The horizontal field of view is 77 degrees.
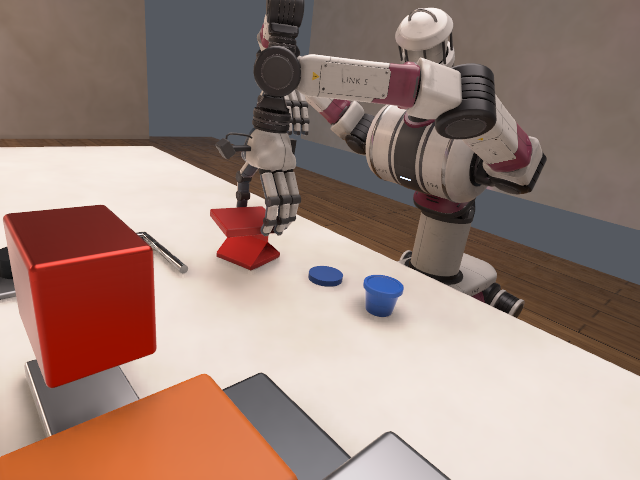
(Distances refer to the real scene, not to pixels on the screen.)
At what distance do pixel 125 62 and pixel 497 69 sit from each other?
515.6 cm

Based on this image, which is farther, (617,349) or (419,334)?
(617,349)

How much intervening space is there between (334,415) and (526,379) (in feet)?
0.913

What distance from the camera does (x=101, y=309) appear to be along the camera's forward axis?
0.970ft

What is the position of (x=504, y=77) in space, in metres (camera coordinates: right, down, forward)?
(2.432, -2.142, 5.307)

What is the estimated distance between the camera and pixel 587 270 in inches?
123.61

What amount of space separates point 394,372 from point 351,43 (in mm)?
7511

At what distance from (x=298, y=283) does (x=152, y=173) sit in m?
0.842

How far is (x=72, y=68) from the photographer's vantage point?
17.558 ft

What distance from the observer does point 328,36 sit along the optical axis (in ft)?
24.436

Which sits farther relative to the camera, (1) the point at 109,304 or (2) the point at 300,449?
(2) the point at 300,449

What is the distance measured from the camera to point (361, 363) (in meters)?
0.530

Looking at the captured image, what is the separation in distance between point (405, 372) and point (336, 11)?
7.936 m

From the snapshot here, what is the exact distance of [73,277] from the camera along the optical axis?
10.82 inches

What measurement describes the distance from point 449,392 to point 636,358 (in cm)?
215.8

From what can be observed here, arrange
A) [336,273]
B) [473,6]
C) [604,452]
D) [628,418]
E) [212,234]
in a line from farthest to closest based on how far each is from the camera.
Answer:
[473,6] → [212,234] → [336,273] → [628,418] → [604,452]

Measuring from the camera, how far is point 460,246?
1267 mm

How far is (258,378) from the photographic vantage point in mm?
438

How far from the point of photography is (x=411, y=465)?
287 mm

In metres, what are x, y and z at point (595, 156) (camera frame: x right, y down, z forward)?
(3.224, -0.977, 4.711)

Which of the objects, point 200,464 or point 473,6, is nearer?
point 200,464

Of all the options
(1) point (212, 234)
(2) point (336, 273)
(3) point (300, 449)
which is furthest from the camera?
(1) point (212, 234)

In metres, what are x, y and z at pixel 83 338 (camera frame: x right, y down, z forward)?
(-0.173, 0.072, 0.294)
